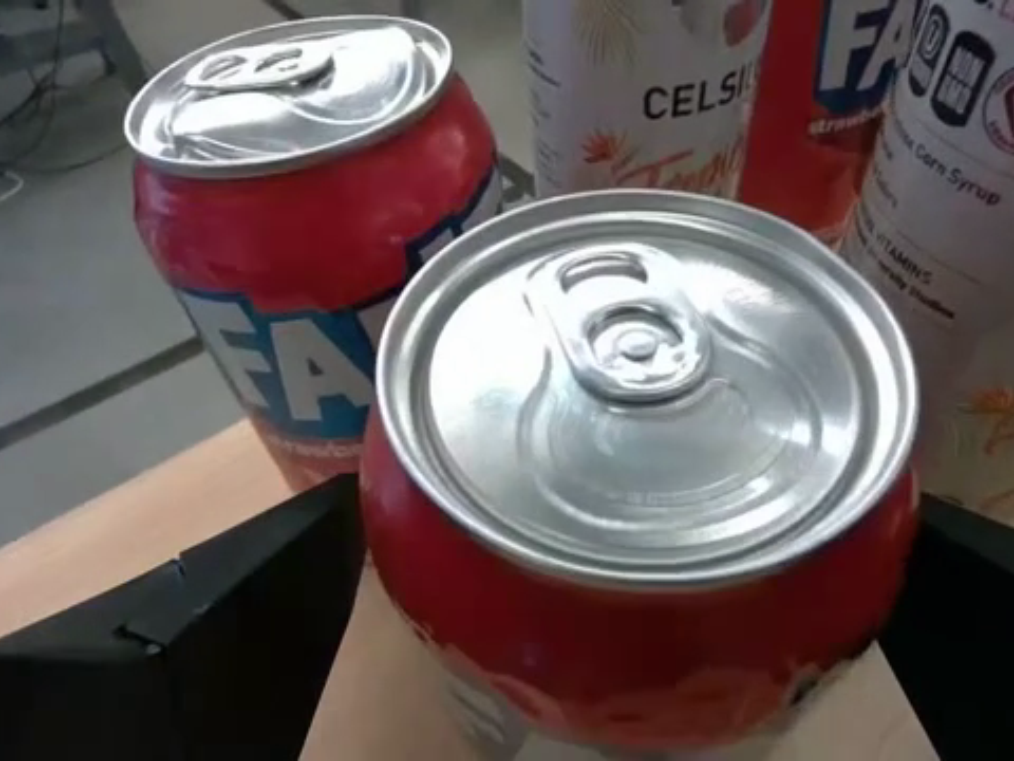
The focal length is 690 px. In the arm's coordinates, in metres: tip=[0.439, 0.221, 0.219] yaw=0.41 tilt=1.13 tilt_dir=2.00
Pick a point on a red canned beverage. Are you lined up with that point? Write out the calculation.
Red canned beverage: at (313, 140)
Spot straight below the gripper: (609, 505)
Offset right in the image ~ -0.044 m
Offset up in the image ~ 0.035 m
Image right, in the arm's axes = (cos(yaw), sin(yaw)) = (cos(0.41), sin(0.41)) = (0.917, 0.399)
Image up, in the arm's axes = (-sin(yaw), cos(yaw)) = (-0.399, 0.917)
Move = offset right * image right + offset up * image up = -0.044 * (0.917, 0.399) + 0.035 * (-0.399, 0.917) = (-0.054, 0.015) m
Goal = tip + move = (0.439, 0.221) + (-0.054, 0.015) = (0.385, 0.236) m
Length of the move = sqrt((-0.054)**2 + 0.015**2) = 0.056 m
Lined up (within 0.02 m)? 0.056 >= 0.02, so no
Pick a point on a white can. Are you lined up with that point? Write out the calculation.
White can: at (641, 64)
Spot straight below the gripper: (609, 505)
Offset right in the image ~ 0.011 m
Offset up in the image ~ 0.086 m
Image right, in the arm's axes = (cos(yaw), sin(yaw)) = (cos(0.41), sin(0.41)) = (0.917, 0.399)
Image up, in the arm's axes = (-sin(yaw), cos(yaw)) = (-0.399, 0.917)
Move = offset right * image right + offset up * image up = 0.011 * (0.917, 0.399) + 0.086 * (-0.399, 0.917) = (-0.024, 0.083) m
Goal = tip + move = (0.439, 0.221) + (-0.024, 0.083) = (0.415, 0.304) m
Length of the move = sqrt((-0.024)**2 + 0.083**2) = 0.086 m
Lined up (within 0.02 m)? 0.086 >= 0.02, so no
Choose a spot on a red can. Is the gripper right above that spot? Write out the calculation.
Red can: at (839, 41)
Spot straight below the gripper: (609, 505)
Offset right in the image ~ 0.075 m
Offset up in the image ~ 0.145 m
Image right, in the arm's axes = (cos(yaw), sin(yaw)) = (cos(0.41), sin(0.41)) = (0.917, 0.399)
Image up, in the arm's axes = (-sin(yaw), cos(yaw)) = (-0.399, 0.917)
Move = offset right * image right + offset up * image up = 0.075 * (0.917, 0.399) + 0.145 * (-0.399, 0.917) = (0.011, 0.163) m
Goal = tip + move = (0.439, 0.221) + (0.011, 0.163) = (0.450, 0.384) m
Length of the move = sqrt(0.011**2 + 0.163**2) = 0.163 m
Lined up (within 0.02 m)? 0.163 >= 0.02, so no
